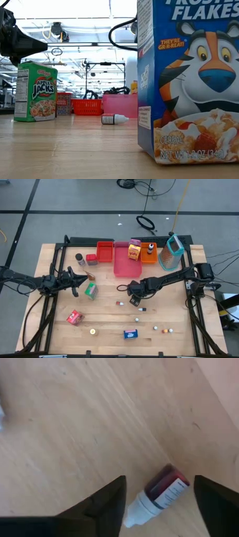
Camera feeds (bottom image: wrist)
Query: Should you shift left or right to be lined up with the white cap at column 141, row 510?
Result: Left.
